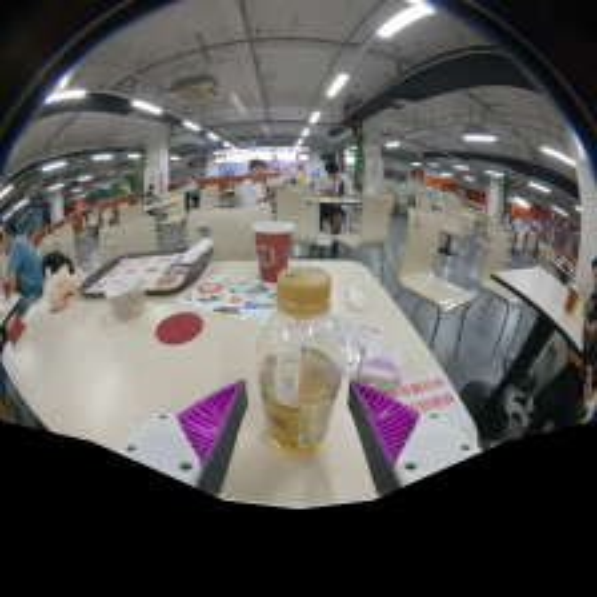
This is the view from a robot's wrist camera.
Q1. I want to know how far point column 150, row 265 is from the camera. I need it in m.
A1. Depth: 0.595 m.

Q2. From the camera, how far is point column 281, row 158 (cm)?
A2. Roughly 693.2 cm.

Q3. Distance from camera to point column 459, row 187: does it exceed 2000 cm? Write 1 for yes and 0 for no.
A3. 0

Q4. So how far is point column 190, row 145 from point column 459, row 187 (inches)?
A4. Roughly 379.0 in.

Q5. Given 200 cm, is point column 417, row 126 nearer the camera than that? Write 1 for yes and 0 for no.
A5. 0

